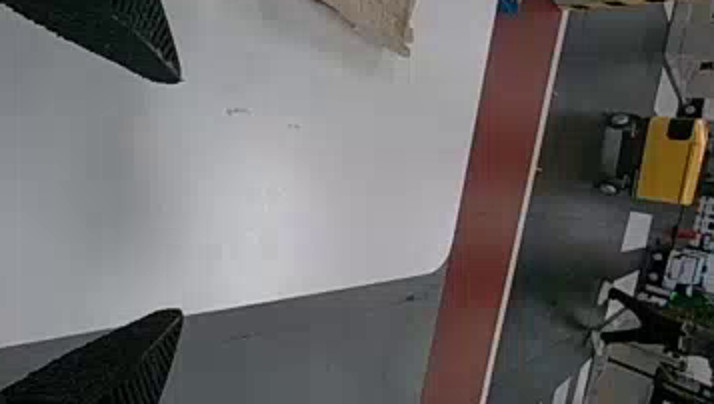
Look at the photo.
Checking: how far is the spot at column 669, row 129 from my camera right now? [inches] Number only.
143.8
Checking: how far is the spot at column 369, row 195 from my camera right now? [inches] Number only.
15.8
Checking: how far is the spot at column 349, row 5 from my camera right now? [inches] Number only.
12.4
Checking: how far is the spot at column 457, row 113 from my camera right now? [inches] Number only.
19.2
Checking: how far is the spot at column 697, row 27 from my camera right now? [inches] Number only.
200.0
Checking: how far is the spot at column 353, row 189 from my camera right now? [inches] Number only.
15.1
